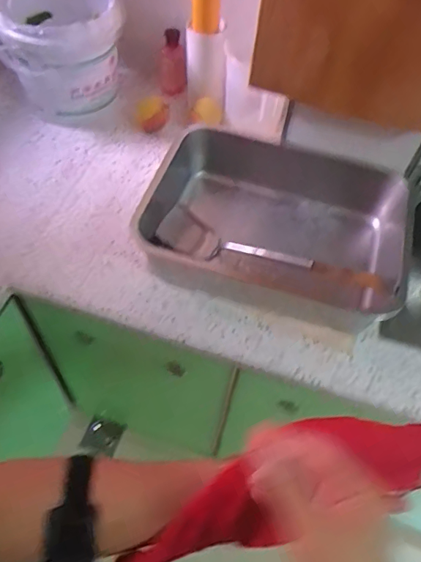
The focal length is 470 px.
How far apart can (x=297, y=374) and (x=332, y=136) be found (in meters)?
0.378

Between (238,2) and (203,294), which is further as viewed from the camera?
(238,2)

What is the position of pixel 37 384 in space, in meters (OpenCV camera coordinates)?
(-0.334, 0.199, 0.928)

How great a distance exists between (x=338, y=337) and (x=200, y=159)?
15.10 inches

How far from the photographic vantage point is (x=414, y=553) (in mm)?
1209

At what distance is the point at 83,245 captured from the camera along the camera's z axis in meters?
0.762

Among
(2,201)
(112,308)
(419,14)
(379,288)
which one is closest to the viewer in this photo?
(419,14)

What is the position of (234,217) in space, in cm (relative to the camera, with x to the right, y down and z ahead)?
(4.2, -11.0, 81.4)

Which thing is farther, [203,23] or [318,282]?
[203,23]

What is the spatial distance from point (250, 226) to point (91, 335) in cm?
33.5

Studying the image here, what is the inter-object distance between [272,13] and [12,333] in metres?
0.644

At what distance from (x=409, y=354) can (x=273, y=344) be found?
197mm

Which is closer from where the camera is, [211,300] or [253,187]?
[211,300]

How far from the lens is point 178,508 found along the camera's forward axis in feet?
1.224

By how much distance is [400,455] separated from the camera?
38.9 centimetres

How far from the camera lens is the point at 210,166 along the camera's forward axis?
2.751ft

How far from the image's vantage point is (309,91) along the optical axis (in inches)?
26.29

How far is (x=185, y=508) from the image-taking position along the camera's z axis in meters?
0.374

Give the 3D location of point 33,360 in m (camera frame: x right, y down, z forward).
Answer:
(-0.329, 0.148, 0.890)

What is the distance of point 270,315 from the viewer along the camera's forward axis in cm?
70.5

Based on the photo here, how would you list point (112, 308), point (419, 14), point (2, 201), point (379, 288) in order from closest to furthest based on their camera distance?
point (419, 14)
point (379, 288)
point (112, 308)
point (2, 201)

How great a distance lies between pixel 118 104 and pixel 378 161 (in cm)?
49.9

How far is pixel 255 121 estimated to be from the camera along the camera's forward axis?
88.3cm
